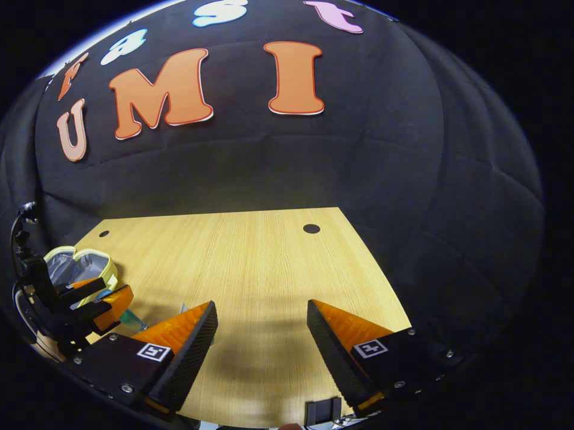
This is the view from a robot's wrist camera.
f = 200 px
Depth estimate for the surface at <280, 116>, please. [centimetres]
47.5 cm
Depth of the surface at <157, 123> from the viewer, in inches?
16.4 in
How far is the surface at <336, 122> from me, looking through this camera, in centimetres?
49.9 cm
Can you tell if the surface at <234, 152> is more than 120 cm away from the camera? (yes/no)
No
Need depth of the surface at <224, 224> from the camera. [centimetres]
60.5 cm
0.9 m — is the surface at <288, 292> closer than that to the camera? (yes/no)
Yes
